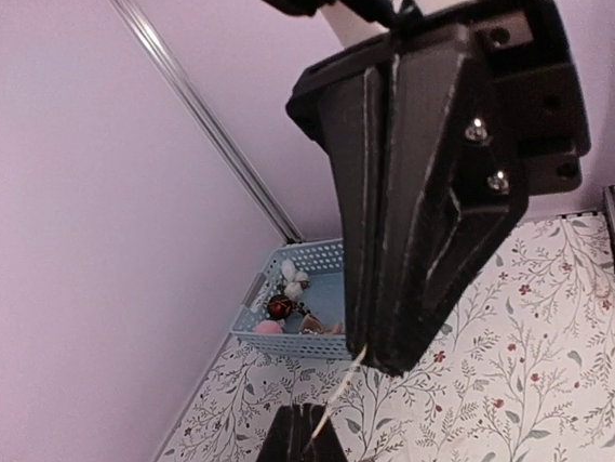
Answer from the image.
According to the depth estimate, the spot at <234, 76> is 26.9 in from the camera.
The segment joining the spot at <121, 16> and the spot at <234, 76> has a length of 11.5 in.
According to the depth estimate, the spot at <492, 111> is 3.4 in from the camera.
